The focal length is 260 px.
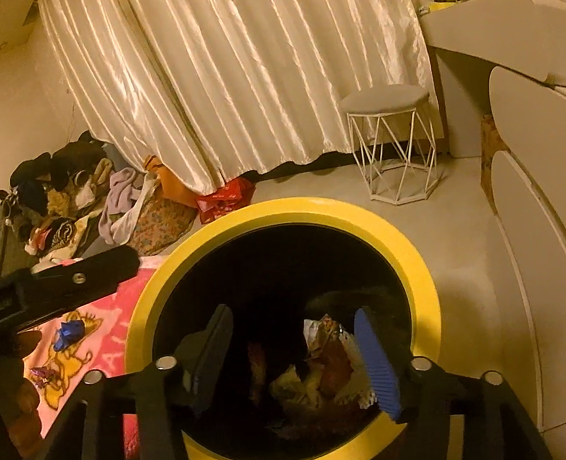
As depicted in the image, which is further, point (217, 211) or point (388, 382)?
point (217, 211)

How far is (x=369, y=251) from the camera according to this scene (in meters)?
0.235

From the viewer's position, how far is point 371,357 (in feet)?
0.288

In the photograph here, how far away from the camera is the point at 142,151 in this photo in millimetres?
1643

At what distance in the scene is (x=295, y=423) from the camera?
0.271 meters

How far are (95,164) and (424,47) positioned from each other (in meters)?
2.106

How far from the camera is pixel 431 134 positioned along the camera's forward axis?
938 millimetres

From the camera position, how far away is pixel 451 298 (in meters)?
0.635

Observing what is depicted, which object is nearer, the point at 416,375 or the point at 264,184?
the point at 416,375

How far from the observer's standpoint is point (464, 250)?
2.388 ft

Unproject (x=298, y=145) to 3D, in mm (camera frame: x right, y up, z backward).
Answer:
(75, 437, -1313)

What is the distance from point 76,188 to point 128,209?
53.0 centimetres

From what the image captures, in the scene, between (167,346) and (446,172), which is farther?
(446,172)

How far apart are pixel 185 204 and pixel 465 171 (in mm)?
1547

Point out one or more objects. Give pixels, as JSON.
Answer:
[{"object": "white wire stool", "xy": [394, 144]}, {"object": "small purple wrapper", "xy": [42, 372]}, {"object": "grey dresser", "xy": [562, 230]}, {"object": "blue wrapper", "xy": [68, 333]}]

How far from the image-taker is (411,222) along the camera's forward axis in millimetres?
928

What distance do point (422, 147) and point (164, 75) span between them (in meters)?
1.411

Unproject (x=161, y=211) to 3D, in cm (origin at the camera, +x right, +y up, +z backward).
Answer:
(-71.6, 11.3, -143.3)
